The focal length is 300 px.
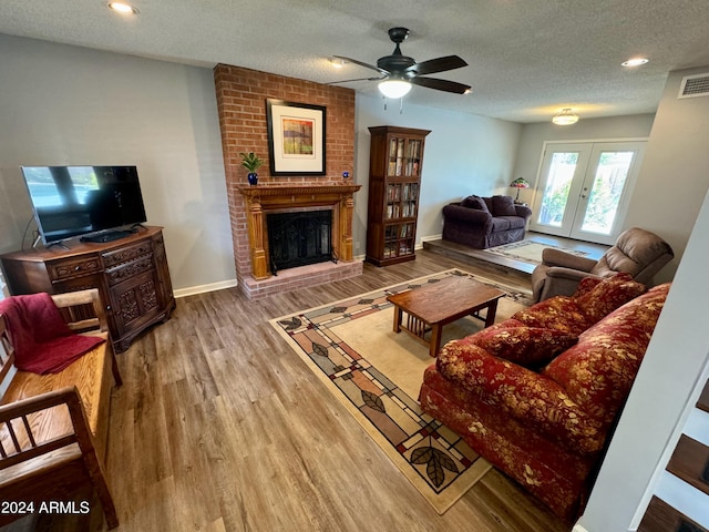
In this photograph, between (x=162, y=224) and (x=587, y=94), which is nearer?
(x=162, y=224)

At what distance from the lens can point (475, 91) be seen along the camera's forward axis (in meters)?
3.93

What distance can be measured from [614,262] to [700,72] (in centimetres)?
180

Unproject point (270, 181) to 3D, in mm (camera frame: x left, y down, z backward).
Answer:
(1016, -1030, -3641)

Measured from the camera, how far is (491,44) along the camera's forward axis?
94.1 inches

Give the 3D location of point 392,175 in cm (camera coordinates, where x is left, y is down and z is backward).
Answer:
(-58, -137, -456)

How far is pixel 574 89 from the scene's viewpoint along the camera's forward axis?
12.0 feet

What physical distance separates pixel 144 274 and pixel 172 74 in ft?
6.64

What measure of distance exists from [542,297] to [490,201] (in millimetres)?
3713

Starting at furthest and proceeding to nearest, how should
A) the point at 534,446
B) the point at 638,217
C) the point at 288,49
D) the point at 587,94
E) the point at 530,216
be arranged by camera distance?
the point at 530,216
the point at 587,94
the point at 638,217
the point at 288,49
the point at 534,446

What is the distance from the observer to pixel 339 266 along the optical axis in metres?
4.16

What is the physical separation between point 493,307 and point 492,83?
2.63 metres

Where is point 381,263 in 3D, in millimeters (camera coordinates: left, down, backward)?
(-433, -44, -4785)

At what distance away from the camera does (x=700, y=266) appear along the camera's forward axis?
867mm

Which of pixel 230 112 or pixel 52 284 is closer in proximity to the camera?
pixel 52 284

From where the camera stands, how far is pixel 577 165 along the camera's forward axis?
6.32m

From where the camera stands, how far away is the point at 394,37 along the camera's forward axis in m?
2.18

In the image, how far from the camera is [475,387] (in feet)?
4.87

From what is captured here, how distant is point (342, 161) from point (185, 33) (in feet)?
7.27

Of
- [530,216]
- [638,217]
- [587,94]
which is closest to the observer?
[638,217]

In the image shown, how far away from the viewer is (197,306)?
11.1 feet

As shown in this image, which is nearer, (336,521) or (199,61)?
(336,521)

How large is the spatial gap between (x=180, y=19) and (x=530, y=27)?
2.41m
